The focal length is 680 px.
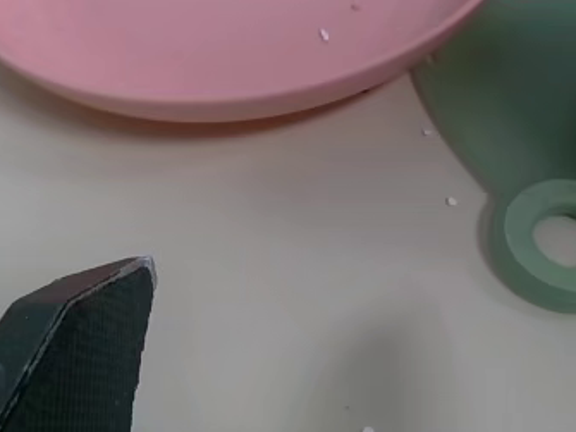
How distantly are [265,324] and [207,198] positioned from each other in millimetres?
42

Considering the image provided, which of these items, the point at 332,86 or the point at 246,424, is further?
the point at 332,86

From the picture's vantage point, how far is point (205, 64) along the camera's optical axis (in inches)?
8.37

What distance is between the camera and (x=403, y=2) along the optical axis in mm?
226

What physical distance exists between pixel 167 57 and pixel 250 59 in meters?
0.026

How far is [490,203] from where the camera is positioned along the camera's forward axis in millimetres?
178

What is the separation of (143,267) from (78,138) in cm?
11.6

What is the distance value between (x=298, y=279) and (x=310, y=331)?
0.015m

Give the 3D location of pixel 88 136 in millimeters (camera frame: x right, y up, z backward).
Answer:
(-58, 23, -202)

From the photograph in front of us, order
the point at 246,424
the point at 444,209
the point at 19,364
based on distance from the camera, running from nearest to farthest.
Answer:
the point at 19,364 < the point at 246,424 < the point at 444,209

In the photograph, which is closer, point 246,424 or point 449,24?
point 246,424

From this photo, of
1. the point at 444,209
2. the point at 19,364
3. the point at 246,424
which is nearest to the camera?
the point at 19,364

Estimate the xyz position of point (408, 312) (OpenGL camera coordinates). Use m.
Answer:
(0.029, -0.023, -0.162)

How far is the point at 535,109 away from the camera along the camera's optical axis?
7.69 inches

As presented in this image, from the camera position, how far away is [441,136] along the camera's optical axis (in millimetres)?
194

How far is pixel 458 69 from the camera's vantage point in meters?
0.208

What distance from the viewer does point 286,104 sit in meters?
0.187

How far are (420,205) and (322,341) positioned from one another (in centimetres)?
4.7

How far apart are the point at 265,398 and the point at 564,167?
0.102m

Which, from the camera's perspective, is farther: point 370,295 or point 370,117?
point 370,117

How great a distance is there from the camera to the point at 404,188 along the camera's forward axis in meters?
0.185

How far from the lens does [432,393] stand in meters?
0.149

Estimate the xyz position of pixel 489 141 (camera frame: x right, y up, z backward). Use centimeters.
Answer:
(5.7, 2.1, -19.0)
